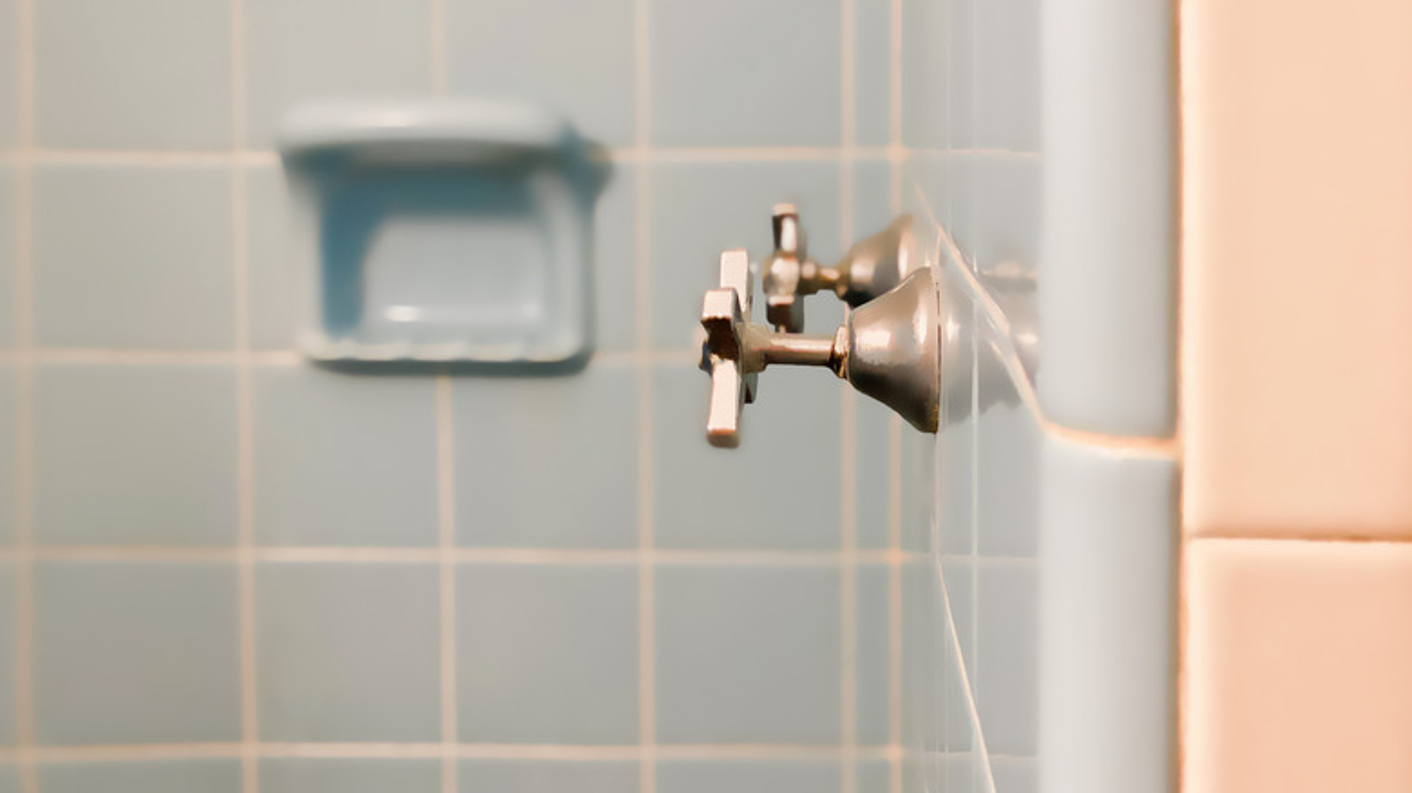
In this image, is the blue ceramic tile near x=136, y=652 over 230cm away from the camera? No.
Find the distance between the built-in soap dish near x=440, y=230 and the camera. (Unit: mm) Depth: 929mm.
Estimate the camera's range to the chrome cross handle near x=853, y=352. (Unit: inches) It's about 21.8in away.
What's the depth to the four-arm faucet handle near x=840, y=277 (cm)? 69.5cm.
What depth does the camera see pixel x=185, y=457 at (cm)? It's about 94.7cm away.
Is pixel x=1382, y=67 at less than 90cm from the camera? Yes.
